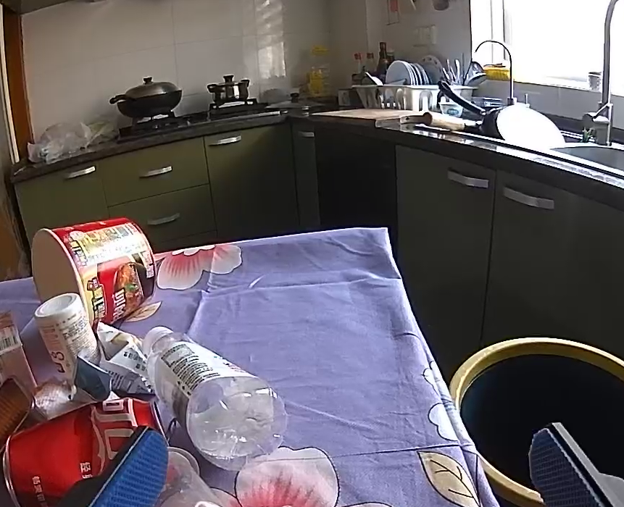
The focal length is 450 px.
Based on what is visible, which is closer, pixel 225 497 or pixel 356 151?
pixel 225 497

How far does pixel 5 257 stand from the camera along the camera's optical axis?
4.721ft

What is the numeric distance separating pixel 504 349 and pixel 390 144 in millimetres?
901

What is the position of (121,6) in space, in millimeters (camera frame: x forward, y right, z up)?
(1949, -1011, 1328)

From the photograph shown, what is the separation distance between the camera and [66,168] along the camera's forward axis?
1.692m

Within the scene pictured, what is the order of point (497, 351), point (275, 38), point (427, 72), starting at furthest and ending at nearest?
point (275, 38) → point (427, 72) → point (497, 351)

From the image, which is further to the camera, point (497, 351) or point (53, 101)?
point (53, 101)

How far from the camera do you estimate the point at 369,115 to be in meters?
1.361

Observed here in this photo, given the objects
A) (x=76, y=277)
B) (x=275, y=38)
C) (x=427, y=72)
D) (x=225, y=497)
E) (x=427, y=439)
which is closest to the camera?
(x=225, y=497)

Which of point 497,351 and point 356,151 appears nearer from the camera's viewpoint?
point 497,351

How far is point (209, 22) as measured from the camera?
7.065 feet

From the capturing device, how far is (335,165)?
1.613 metres

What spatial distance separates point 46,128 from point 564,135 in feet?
7.542

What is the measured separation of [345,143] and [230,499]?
4.499 ft

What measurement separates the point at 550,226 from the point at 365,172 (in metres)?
0.743

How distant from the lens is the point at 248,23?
223.0 cm

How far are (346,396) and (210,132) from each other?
173.7 centimetres

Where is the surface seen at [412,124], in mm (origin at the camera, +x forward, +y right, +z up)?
(1247, 286, 380)

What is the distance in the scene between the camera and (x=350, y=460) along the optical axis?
0.273 metres

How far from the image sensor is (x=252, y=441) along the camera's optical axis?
0.842 feet

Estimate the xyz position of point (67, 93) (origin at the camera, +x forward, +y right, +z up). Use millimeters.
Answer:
(1982, -1273, 871)

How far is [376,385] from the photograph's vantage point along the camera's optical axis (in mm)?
342

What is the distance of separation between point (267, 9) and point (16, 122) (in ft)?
4.739
